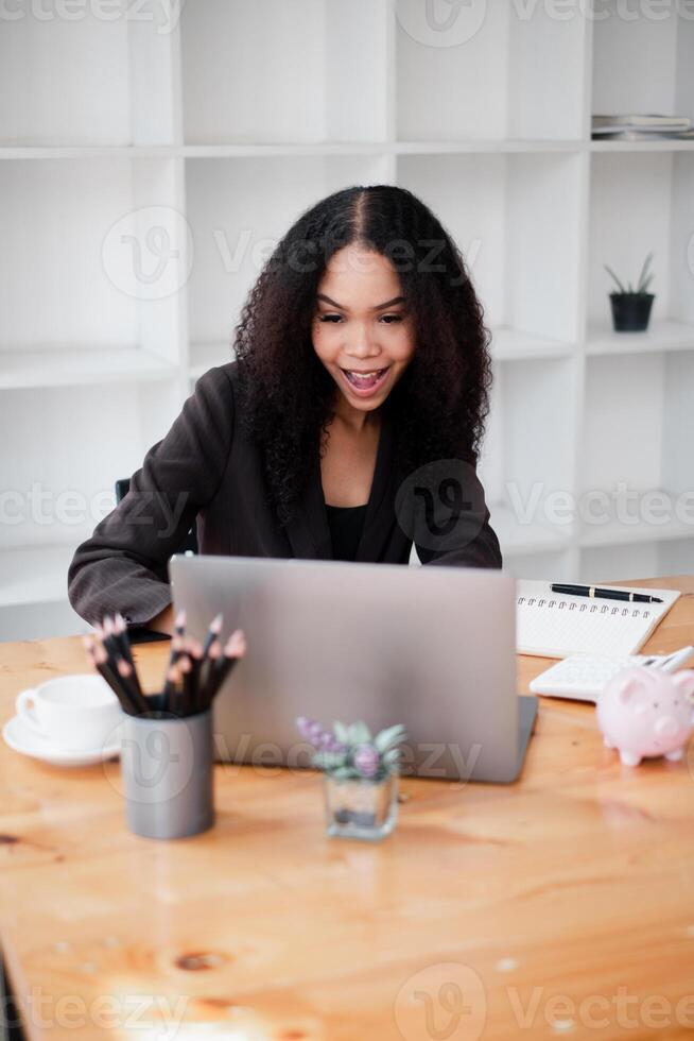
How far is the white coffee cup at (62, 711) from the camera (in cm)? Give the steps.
Opposite edges: (16, 711), (120, 711)
Actual span across the view ~ 11.3 cm
Span in pixels = 120 - 16 = 104 px
Focal length ~ 1260 px
Depth = focal length * actual span / span in pixels = 1260 * 11.3 / 104 = 136.9 cm
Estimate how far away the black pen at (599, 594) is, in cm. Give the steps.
Opposite edges: (550, 587), (662, 600)
Actual span across the view ~ 17.2 cm
Span in pixels = sqrt((662 - 550)**2 + (600 - 587)**2) = 113 px
Depth = focal length * actual span / span in pixels = 1260 * 17.2 / 113 = 191.8 cm
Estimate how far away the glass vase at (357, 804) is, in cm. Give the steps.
Opposite edges: (325, 807), (397, 807)
Actual span across the view ~ 7.0 cm
Span in pixels = 397 - 325 = 72 px
Depth = focal length * actual span / span in pixels = 1260 * 7.0 / 72 = 122.5 cm
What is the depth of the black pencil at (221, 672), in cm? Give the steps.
Opposite edges: (244, 636), (200, 705)
Actual span across the view ~ 7.9 cm
Span in pixels = sqrt((244 - 200)**2 + (705 - 636)**2) = 82 px
Depth = focal length * actual span / span in pixels = 1260 * 7.9 / 82 = 121.4 cm
